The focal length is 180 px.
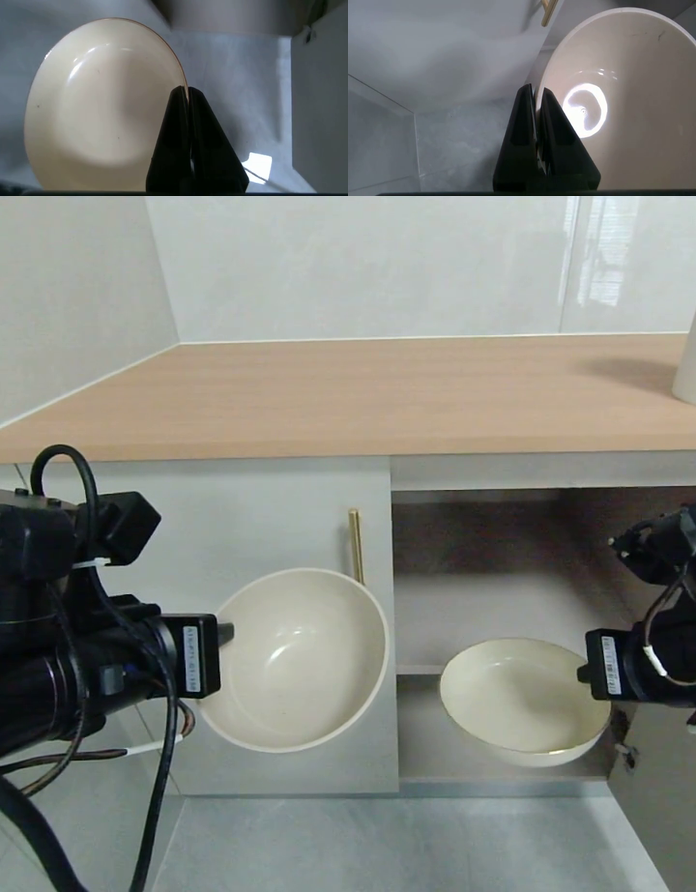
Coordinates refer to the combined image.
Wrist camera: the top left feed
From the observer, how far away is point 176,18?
0.568m

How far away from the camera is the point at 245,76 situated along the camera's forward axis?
25.18 inches

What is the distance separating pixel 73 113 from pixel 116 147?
0.056 m

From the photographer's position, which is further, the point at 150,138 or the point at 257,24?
the point at 257,24

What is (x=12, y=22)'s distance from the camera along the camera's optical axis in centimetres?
52.9

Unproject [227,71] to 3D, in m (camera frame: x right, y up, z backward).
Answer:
(0.198, 0.098, -0.658)

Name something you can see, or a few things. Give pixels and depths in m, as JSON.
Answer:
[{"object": "shallow bowl", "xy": [102, 102], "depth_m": 0.178}]

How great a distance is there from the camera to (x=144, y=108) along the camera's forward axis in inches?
6.66

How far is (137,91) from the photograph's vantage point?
17.2 cm

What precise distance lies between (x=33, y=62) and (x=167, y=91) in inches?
26.47

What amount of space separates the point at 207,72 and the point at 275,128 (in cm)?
31.7

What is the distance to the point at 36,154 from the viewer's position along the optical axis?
0.158 meters

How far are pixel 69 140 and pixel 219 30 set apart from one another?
0.502m

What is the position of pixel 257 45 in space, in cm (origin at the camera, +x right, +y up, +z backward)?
(29.4, 18.1, -61.6)

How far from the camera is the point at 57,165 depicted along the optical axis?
0.161 meters

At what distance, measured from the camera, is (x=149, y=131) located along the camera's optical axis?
6.50 inches

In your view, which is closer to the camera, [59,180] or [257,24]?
[59,180]
